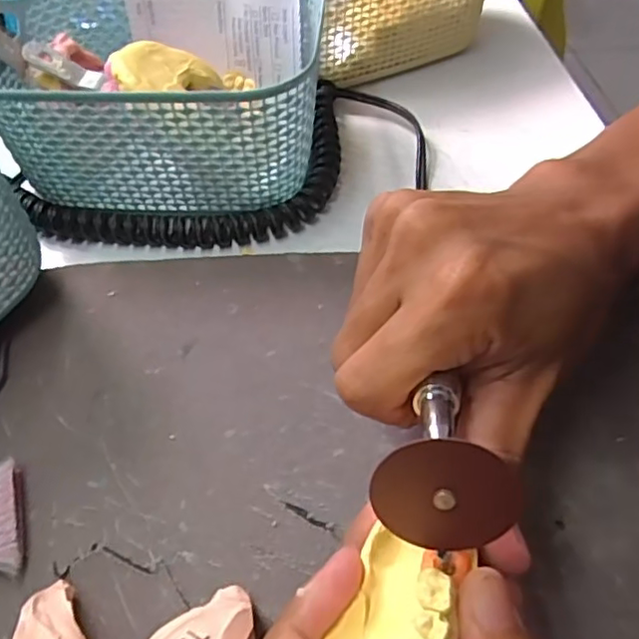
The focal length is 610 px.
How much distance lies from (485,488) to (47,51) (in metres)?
0.285

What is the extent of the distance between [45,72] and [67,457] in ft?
0.608

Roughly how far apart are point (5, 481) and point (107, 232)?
129 mm

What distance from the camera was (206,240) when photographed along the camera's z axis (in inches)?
11.81

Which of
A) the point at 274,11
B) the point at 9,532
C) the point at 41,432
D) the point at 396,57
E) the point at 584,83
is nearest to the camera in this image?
the point at 9,532

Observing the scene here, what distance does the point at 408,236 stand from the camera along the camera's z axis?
184 millimetres

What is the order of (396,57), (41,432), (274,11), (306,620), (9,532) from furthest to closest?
(396,57), (274,11), (41,432), (9,532), (306,620)

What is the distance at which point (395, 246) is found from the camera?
0.613 ft

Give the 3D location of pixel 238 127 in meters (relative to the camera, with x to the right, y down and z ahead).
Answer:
(-0.036, -0.086, 0.262)

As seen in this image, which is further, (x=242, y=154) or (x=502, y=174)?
(x=502, y=174)

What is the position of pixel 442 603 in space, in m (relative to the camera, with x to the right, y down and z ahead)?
(0.028, 0.064, 0.149)

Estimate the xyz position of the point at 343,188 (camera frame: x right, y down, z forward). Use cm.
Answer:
(1.3, -7.4, 33.4)

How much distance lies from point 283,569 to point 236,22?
277 mm

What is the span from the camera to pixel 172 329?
274 mm

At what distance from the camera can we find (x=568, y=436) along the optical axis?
24.0cm

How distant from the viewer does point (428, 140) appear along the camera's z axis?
35.8cm

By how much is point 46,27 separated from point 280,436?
267 millimetres

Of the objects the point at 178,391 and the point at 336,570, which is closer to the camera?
the point at 336,570

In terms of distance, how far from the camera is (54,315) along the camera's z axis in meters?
0.278

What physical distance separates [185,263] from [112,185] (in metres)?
0.055

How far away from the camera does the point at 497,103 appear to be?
1.254 ft

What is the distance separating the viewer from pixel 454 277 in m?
0.170
